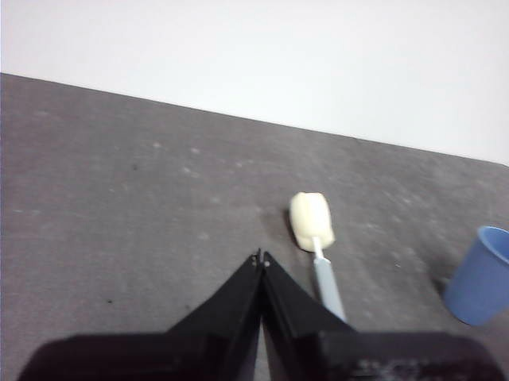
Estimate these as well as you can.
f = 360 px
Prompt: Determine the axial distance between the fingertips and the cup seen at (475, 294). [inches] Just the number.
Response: 9.8

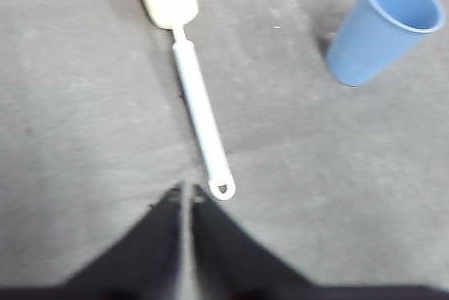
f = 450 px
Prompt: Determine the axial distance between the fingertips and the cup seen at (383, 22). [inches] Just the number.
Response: 12.7

